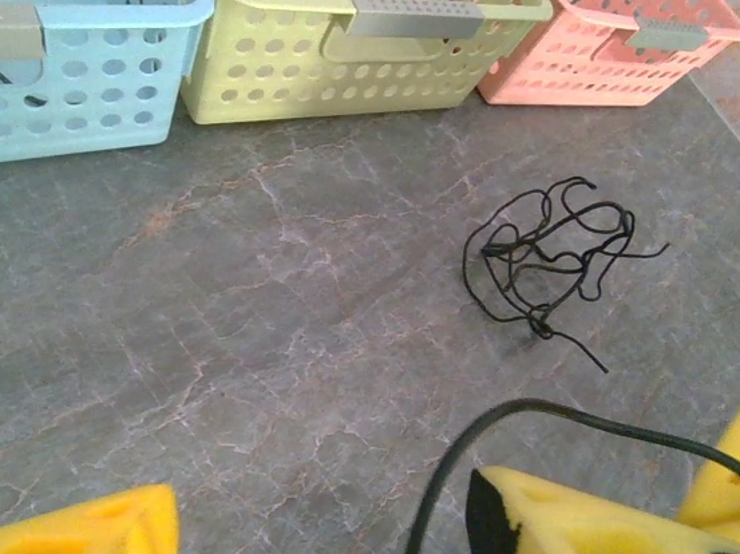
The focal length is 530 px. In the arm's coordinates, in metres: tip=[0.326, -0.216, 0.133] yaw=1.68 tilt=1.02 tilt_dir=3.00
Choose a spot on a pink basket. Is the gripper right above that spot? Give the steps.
Pink basket: at (622, 38)
Going straight down, the gripper lands at: (203, 548)
Error right in the picture ≈ 0.223 m
Error up in the picture ≈ 0.296 m
Picture right, in the arm's axes = (cos(yaw), sin(yaw)) = (cos(1.68), sin(1.68)) = (-0.109, 0.994)
Picture up, in the arm's axes = (-sin(yaw), cos(yaw)) = (-0.994, -0.109)
Move = error right × picture right + error up × picture up = 0.223 × (-0.109, 0.994) + 0.296 × (-0.994, -0.109) = (-0.319, 0.189) m
Target = tip + move = (0.326, -0.216) + (-0.319, 0.189) = (0.007, -0.027) m
Distance to move = √((-0.319)² + 0.189²) = 0.371 m
Lined up (within 0.02 m)? 0.371 ≥ 0.02, so no
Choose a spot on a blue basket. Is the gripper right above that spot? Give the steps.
Blue basket: at (121, 38)
Going straight down, the gripper lands at: (203, 548)
Error right in the picture ≈ -0.060 m
Error up in the picture ≈ 0.167 m
Picture right, in the arm's axes = (cos(yaw), sin(yaw)) = (cos(1.68), sin(1.68)) = (-0.109, 0.994)
Picture up, in the arm's axes = (-sin(yaw), cos(yaw)) = (-0.994, -0.109)
Move = error right × picture right + error up × picture up = -0.060 × (-0.109, 0.994) + 0.167 × (-0.994, -0.109) = (-0.159, -0.078) m
Target = tip + move = (0.326, -0.216) + (-0.159, -0.078) = (0.167, -0.294) m
Distance to move = √((-0.159)² + (-0.078)²) = 0.177 m
Lined up (within 0.02 m)? 0.177 ≥ 0.02, so no
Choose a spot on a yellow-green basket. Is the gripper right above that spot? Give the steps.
Yellow-green basket: at (292, 48)
Going straight down, the gripper lands at: (203, 548)
Error right in the picture ≈ 0.010 m
Error up in the picture ≈ 0.207 m
Picture right, in the arm's axes = (cos(yaw), sin(yaw)) = (cos(1.68), sin(1.68)) = (-0.109, 0.994)
Picture up, in the arm's axes = (-sin(yaw), cos(yaw)) = (-0.994, -0.109)
Move = error right × picture right + error up × picture up = 0.010 × (-0.109, 0.994) + 0.207 × (-0.994, -0.109) = (-0.207, -0.013) m
Target = tip + move = (0.326, -0.216) + (-0.207, -0.013) = (0.119, -0.229) m
Distance to move = √((-0.207)² + (-0.013)²) = 0.207 m
Lined up (within 0.02 m)? 0.207 ≥ 0.02, so no
